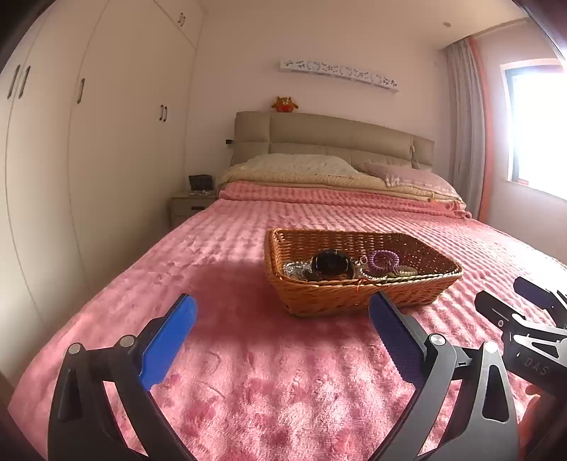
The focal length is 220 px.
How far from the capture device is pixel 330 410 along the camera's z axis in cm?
13.1

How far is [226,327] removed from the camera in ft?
0.731

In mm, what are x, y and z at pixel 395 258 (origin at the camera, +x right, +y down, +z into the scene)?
(180, 39, 317)

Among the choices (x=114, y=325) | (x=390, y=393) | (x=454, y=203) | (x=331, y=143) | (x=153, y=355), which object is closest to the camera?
(x=153, y=355)

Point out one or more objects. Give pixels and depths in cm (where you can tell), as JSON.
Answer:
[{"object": "purple coil bracelet", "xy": [385, 259]}, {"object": "nightstand", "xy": [190, 206], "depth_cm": 160.4}, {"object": "wicker basket", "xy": [358, 296], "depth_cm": 22.3}, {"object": "beige headboard", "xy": [333, 135], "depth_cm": 165.8}, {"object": "black watch", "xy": [331, 262], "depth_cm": 29.3}]

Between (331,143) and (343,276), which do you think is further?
(331,143)

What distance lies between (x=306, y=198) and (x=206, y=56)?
6.038 ft

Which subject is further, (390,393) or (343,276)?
(343,276)

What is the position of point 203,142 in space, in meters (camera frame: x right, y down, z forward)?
(-0.738, -0.844, 1.787)

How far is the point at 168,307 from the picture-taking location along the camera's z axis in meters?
0.241

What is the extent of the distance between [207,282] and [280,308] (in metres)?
0.119

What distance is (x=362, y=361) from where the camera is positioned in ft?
0.599

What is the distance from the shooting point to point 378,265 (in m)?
0.319

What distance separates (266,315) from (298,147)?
1.627 m

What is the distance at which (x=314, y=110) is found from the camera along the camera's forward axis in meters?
1.722

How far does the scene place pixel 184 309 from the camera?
94 mm

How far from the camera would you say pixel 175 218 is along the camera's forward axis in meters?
1.626

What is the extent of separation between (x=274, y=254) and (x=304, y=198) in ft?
2.597
